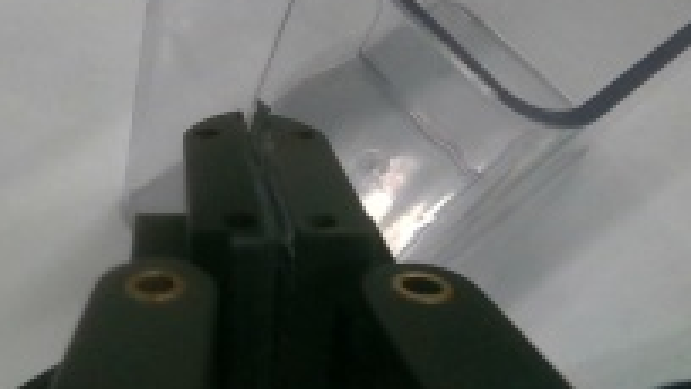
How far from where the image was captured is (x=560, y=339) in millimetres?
187

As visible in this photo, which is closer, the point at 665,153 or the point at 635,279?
the point at 635,279

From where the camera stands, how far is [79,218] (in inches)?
6.31

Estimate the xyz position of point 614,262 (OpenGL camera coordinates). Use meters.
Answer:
(0.067, -0.018, -0.204)

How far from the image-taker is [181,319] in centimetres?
7.3

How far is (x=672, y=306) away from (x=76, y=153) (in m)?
0.15

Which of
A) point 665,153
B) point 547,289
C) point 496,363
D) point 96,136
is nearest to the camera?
point 496,363

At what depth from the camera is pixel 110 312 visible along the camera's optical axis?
72 millimetres

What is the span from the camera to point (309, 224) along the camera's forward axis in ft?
0.29

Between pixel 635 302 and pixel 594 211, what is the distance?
2.6 centimetres

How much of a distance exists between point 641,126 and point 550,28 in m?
0.04

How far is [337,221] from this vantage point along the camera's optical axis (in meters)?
0.09

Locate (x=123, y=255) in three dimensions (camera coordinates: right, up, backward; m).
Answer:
(-0.050, -0.014, -0.159)

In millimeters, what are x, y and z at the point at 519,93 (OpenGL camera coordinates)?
(47, 28, -221)

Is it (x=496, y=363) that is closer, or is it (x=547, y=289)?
(x=496, y=363)

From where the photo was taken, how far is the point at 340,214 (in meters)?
0.09

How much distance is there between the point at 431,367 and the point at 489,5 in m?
0.17

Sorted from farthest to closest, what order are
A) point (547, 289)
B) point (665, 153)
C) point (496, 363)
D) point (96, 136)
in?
point (665, 153) > point (547, 289) > point (96, 136) > point (496, 363)

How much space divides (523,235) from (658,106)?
0.230 feet

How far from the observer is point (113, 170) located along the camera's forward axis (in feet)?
0.56

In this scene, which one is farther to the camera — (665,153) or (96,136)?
(665,153)

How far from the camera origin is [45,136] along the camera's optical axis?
0.549ft

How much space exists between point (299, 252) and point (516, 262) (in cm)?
11.9
